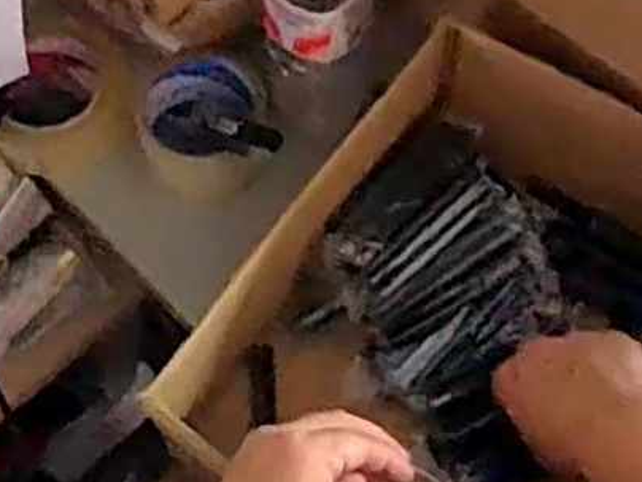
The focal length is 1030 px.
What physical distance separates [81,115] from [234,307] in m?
0.223

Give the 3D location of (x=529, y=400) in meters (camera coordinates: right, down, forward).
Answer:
(0.113, 0.087, 0.558)

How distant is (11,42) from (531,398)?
34.3 cm

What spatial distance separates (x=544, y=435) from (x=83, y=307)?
0.386m

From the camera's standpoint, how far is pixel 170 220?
2.450ft

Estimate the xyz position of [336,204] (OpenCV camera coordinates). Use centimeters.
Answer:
(0.8, -2.2, 64.6)

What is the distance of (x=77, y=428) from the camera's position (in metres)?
1.077

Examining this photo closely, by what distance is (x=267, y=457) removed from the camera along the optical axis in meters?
0.475

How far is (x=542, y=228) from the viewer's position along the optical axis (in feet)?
2.261

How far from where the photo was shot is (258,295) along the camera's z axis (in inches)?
24.47

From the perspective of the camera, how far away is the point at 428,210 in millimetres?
654

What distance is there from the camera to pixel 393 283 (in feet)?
2.125

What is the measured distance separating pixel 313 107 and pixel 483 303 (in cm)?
18.8

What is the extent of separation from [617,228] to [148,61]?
0.336 metres

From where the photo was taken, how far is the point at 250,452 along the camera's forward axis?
18.99 inches

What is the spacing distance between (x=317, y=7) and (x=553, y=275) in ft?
0.755

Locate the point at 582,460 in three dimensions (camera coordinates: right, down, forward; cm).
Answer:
(13.2, 11.2, 52.1)

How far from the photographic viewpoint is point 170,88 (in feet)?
2.431
